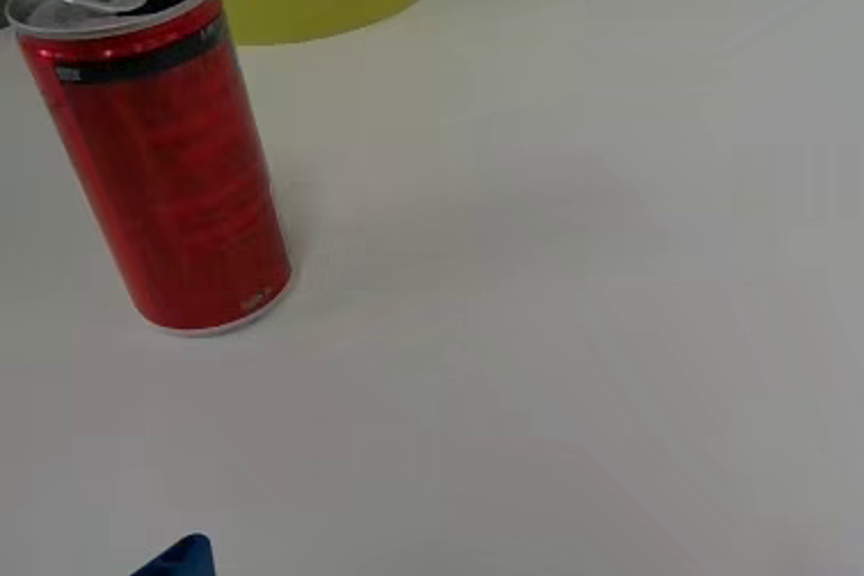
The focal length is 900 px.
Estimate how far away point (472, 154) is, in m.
0.360
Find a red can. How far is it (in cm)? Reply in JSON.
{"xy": [147, 85], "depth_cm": 22.5}
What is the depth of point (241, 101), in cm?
25.3
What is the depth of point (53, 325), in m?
0.290
